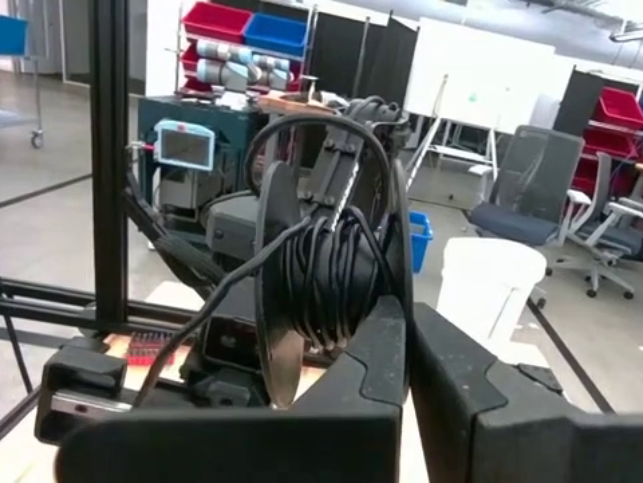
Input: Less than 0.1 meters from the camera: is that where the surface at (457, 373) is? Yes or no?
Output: yes
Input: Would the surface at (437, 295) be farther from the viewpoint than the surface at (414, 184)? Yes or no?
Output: no
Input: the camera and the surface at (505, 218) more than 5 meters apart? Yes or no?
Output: no
